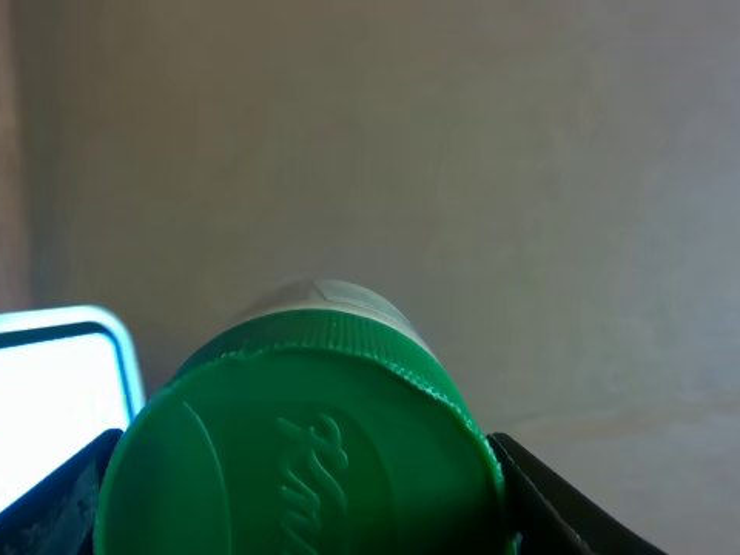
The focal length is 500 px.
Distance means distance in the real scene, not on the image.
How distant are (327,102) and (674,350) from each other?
0.235 m

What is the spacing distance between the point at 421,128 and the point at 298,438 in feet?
0.853

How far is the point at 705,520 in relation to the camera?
0.242m

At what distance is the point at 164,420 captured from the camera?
2.73 inches

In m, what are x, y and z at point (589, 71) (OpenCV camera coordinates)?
(0.124, -0.117, 0.296)

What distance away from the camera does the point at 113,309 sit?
0.980ft

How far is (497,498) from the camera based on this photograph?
76 millimetres

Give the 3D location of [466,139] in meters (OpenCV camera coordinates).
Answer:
(0.055, -0.080, 0.297)

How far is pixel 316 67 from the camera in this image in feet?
1.056

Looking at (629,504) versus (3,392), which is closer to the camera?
(3,392)

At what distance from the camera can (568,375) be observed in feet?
0.859

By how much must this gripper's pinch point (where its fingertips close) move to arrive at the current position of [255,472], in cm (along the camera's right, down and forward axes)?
(-0.7, -0.6, -2.3)

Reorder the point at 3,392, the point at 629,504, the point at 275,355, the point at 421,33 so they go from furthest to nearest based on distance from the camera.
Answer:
the point at 421,33 > the point at 629,504 > the point at 3,392 > the point at 275,355

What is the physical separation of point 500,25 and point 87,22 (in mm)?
301

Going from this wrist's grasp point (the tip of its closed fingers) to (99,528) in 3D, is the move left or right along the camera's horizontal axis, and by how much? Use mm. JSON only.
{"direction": "left", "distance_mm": 31}

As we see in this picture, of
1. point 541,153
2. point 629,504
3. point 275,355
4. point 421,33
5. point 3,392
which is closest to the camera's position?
point 275,355

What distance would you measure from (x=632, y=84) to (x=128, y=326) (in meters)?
0.324

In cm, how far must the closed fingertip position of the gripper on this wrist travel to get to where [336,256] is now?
20.2

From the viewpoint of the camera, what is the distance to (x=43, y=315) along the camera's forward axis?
0.188 meters

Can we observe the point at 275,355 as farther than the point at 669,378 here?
No

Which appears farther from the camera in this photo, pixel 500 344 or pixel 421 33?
pixel 421 33

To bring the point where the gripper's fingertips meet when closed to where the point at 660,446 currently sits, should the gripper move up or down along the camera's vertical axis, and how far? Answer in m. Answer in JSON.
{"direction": "down", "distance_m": 0.045}

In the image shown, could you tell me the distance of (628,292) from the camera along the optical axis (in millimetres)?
267

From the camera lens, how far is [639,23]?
0.299 m

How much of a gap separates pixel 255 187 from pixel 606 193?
20.0cm

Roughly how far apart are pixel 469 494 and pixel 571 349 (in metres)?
0.208

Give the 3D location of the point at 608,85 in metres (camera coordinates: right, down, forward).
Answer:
(0.132, -0.108, 0.293)
